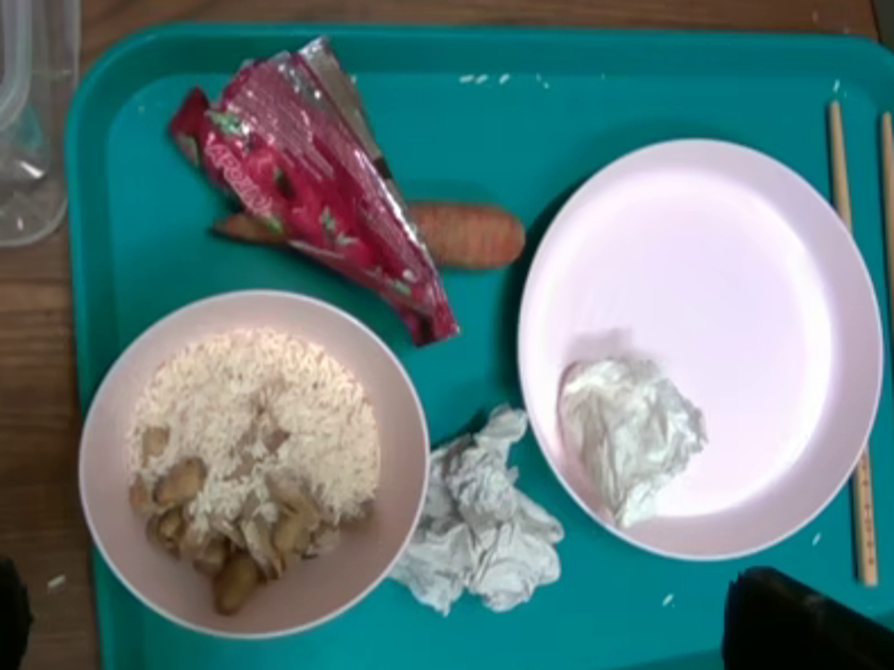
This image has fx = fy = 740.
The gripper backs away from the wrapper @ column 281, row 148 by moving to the right.
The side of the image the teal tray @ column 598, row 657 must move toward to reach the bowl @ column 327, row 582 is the left.
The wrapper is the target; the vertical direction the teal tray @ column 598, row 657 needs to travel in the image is up.
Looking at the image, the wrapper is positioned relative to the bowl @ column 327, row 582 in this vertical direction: up.
